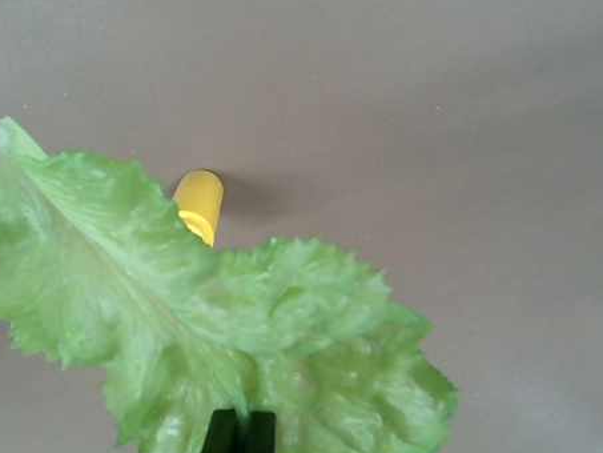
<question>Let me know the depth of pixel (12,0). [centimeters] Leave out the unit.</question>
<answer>47.0</answer>
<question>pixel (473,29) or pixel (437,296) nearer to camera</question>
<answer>pixel (473,29)</answer>
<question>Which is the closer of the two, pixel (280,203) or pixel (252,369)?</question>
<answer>pixel (252,369)</answer>
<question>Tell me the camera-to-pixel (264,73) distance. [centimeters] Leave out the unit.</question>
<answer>51.2</answer>
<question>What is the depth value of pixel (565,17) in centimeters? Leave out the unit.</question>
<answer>51.6</answer>
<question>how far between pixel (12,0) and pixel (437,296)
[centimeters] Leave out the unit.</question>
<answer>54.0</answer>
